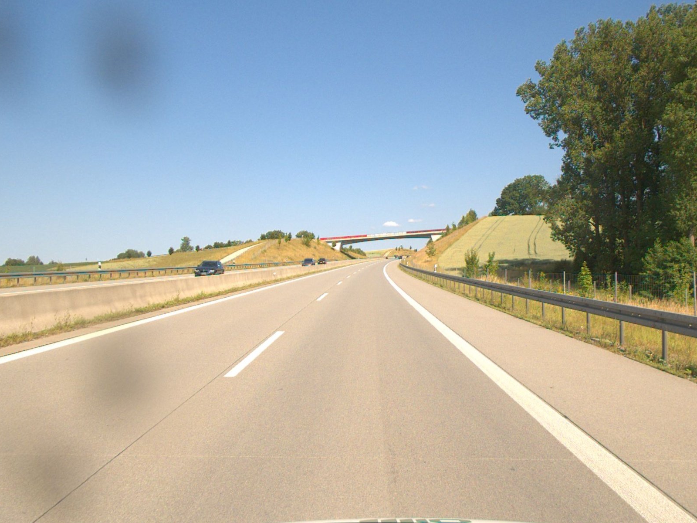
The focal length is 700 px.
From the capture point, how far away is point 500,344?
517 inches

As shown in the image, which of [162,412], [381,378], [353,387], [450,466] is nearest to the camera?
[450,466]

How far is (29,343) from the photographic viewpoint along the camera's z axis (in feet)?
42.5

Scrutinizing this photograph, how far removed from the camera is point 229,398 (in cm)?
793

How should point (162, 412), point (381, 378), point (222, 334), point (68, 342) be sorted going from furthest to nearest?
point (222, 334) > point (68, 342) > point (381, 378) > point (162, 412)

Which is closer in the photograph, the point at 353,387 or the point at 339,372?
the point at 353,387

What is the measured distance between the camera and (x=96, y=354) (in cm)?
1163

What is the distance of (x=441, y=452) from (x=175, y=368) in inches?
211

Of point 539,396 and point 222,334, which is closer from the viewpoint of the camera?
point 539,396

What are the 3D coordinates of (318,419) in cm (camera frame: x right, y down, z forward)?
(-30, 148, 691)

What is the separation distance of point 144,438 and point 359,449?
189 cm

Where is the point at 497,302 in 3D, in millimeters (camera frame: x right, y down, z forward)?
(5650, 1481, 26493)

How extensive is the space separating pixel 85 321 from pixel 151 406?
365 inches

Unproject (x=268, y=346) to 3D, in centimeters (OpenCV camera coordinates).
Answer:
(-144, 145, 1272)

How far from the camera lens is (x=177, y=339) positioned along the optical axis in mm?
13654

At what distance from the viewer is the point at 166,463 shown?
5.38 m

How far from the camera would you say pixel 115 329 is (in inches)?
610

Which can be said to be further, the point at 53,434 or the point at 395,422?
the point at 395,422

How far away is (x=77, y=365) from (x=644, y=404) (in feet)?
25.4

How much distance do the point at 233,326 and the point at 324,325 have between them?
213cm

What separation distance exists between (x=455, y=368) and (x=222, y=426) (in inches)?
175

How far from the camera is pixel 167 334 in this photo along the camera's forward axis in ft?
47.5

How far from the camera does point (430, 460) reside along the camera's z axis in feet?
18.2
